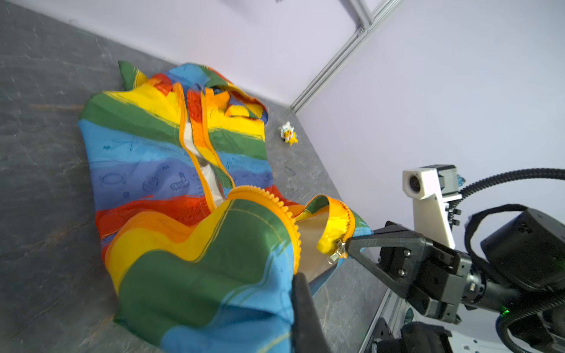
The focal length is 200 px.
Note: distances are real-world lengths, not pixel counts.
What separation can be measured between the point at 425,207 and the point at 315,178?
44.7cm

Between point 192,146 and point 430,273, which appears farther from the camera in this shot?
point 192,146

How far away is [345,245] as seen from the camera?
0.22 m

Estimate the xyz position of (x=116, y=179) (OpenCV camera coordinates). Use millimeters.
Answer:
(-191, 6, 224)

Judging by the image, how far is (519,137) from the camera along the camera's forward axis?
504mm

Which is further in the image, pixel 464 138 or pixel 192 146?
pixel 464 138

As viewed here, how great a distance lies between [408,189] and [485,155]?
0.51m

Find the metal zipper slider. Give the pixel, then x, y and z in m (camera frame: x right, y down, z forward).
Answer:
(338, 252), at (0.056, 0.078, 0.211)

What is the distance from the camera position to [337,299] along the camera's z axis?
1.458ft

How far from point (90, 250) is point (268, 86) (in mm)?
657

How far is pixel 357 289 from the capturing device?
509 mm

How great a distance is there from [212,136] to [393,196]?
60.2 cm

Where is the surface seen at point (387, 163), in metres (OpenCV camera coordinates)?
(0.351, -0.034, 0.688)

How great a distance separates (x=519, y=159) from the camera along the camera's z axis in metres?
0.51

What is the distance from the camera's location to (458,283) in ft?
0.61

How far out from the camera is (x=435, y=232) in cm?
21.9

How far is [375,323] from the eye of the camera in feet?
1.61

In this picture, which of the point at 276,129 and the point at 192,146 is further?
the point at 276,129
